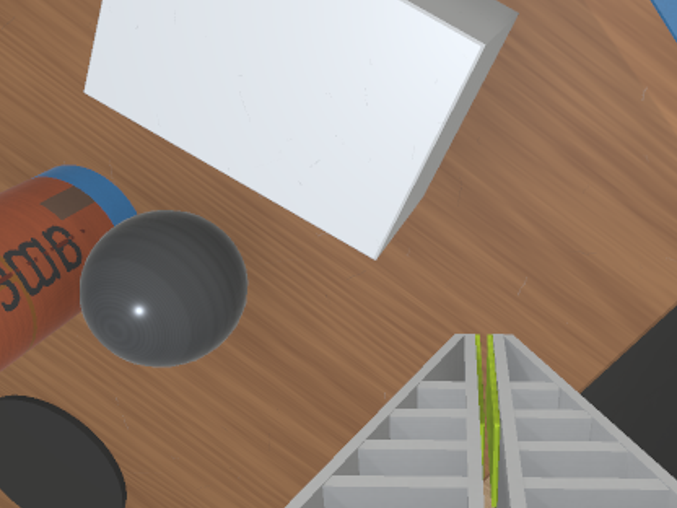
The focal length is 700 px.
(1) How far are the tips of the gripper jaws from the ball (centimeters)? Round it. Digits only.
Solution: 19
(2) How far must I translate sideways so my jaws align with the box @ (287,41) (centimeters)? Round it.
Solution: left: 5
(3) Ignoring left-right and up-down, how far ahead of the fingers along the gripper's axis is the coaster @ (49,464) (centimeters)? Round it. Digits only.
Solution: 23
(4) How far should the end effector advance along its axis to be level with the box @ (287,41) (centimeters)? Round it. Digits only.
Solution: 12
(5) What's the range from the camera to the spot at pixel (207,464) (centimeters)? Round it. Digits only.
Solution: 38
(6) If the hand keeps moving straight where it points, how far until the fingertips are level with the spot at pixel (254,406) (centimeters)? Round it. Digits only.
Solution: 20
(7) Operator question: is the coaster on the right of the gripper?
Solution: No.
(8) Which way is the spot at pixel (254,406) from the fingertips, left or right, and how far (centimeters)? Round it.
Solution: left: 10
